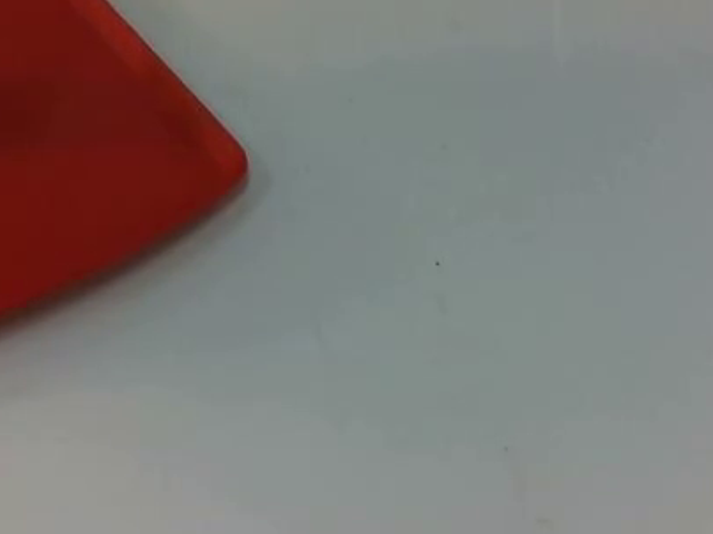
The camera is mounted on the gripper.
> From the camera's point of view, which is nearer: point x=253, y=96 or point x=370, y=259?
point x=370, y=259
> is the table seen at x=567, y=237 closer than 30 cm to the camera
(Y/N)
N
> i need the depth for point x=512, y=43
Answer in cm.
about 65.3 cm
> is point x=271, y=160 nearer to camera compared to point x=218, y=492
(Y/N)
N
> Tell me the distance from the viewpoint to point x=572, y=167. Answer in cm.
about 57.6 cm
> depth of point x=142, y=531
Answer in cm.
about 43.0 cm
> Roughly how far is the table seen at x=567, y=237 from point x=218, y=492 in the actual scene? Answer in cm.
about 21.8 cm
